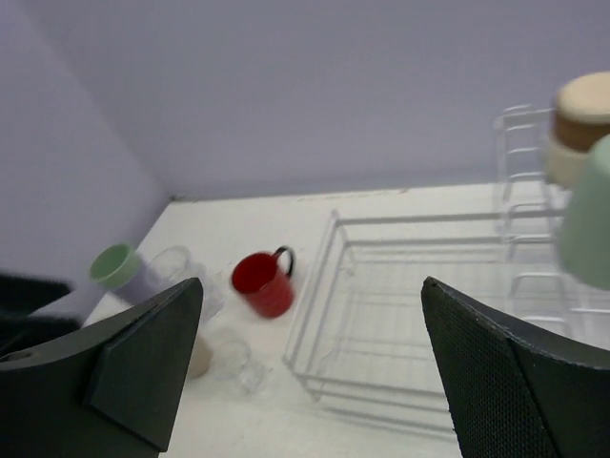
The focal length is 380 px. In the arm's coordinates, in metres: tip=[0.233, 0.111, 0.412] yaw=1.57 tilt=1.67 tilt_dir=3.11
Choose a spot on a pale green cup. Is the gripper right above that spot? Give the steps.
Pale green cup: pixel (586, 214)
Going straight down, the gripper lands: below the image
Gap right in the image ~ 0.163 m
Gap up in the image ~ 0.099 m
Image right, in the arm's axes = (cos(yaw), sin(yaw)) = (cos(1.57), sin(1.57)) = (0.001, 1.000)
Image up, in the arm's axes = (-sin(yaw), cos(yaw)) = (-1.000, 0.001)
Move = gap right * image right + gap up * image up = 0.163 * (0.001, 1.000) + 0.099 * (-1.000, 0.001) = (-0.099, 0.163) m
Goal = tip + move = (0.233, 0.111) + (-0.099, 0.163) = (0.134, 0.274) m
Length of the move = sqrt((-0.099)**2 + 0.163**2) = 0.191 m
Lined up (within 0.02 m)? 0.191 >= 0.02, so no
